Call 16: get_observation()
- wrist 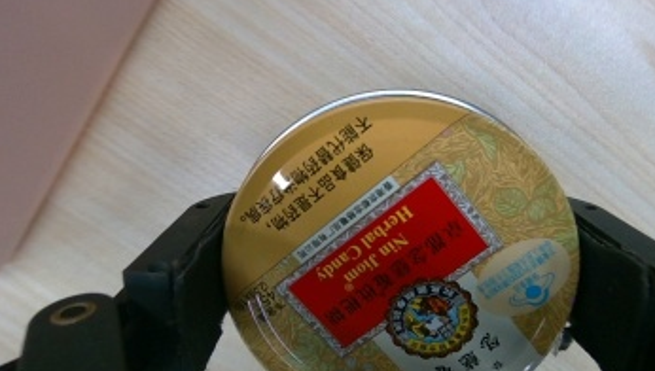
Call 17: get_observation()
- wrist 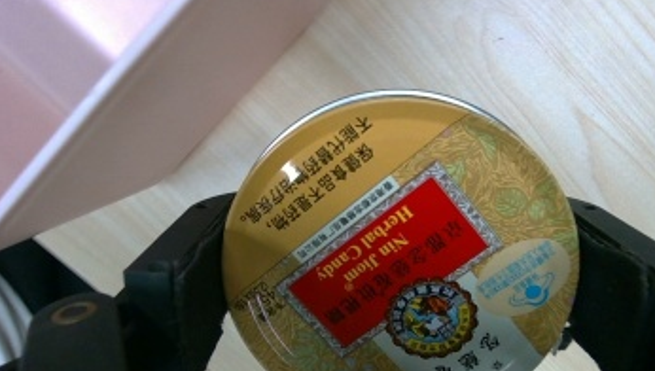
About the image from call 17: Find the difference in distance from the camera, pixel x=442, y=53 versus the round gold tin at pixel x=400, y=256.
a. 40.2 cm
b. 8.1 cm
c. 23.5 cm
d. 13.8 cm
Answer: d. 13.8 cm
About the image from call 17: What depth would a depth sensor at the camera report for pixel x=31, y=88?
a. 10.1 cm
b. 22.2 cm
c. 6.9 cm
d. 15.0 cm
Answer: b. 22.2 cm
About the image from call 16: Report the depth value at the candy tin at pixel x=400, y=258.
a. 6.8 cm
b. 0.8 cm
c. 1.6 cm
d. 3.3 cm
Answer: a. 6.8 cm
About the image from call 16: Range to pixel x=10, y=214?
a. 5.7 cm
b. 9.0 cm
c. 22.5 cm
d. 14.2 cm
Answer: d. 14.2 cm
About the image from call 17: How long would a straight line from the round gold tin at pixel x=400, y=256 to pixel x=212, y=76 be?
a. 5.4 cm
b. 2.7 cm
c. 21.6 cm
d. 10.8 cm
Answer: d. 10.8 cm
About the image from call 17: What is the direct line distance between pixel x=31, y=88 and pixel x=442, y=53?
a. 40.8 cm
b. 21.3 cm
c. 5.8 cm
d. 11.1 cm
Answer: b. 21.3 cm
